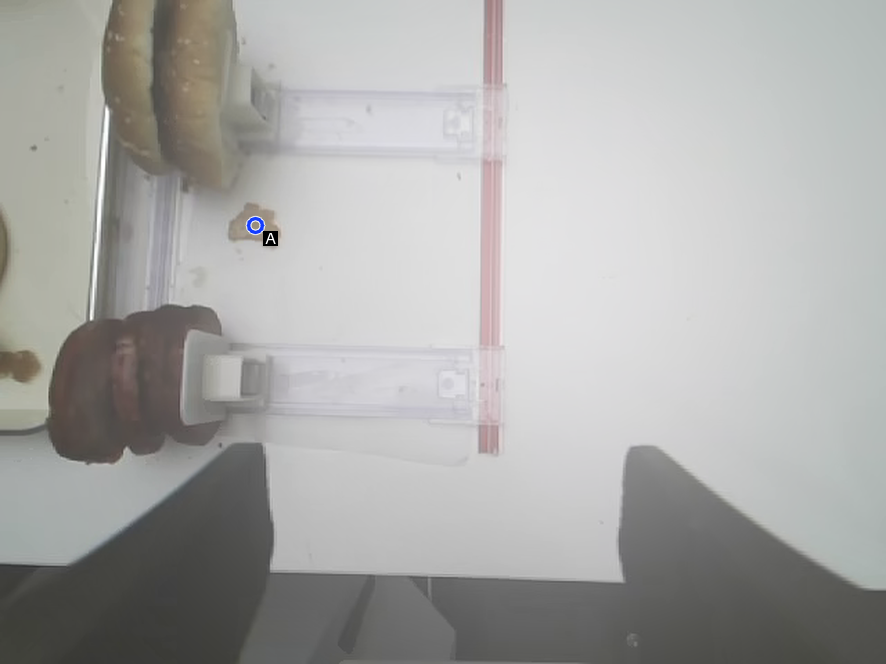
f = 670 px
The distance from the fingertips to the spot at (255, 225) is 25.3 centimeters.
